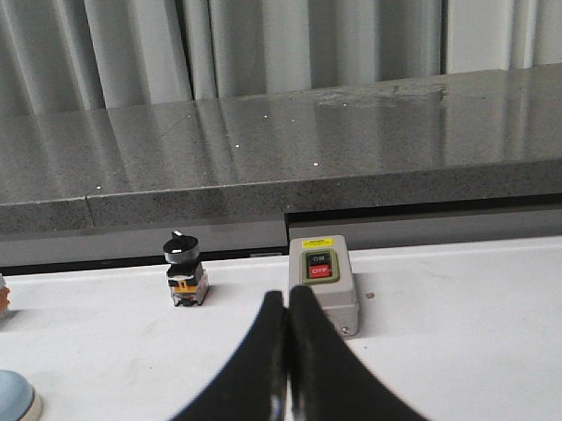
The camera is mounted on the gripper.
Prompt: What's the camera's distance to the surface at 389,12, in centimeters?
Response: That's 101.0 cm.

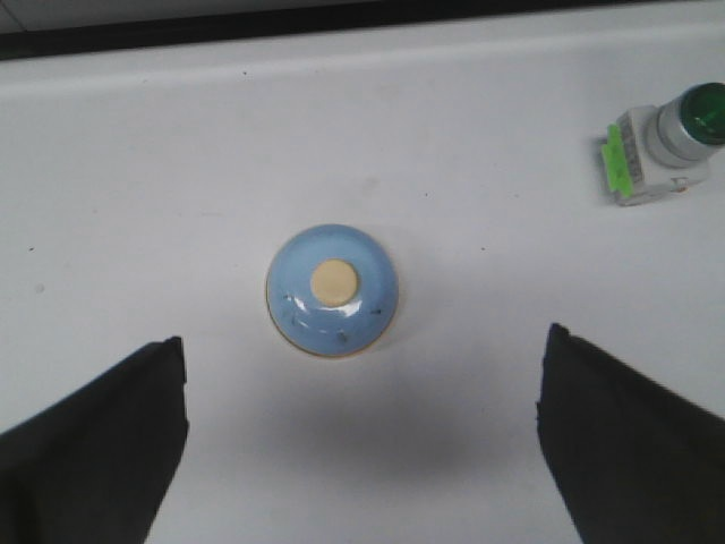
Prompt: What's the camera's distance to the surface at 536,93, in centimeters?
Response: That's 30.4 cm.

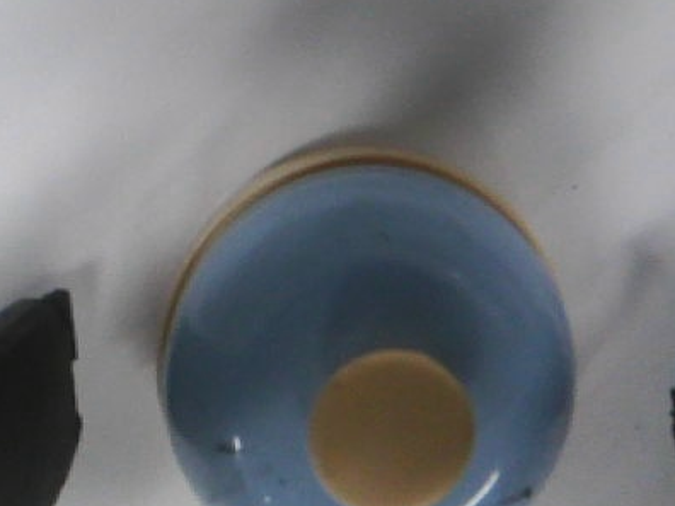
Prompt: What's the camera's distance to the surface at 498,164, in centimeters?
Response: That's 13.6 cm.

